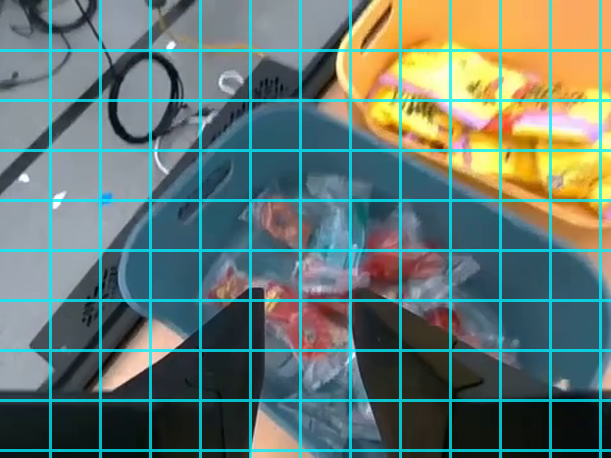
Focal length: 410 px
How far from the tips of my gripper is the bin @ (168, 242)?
13.5 centimeters.

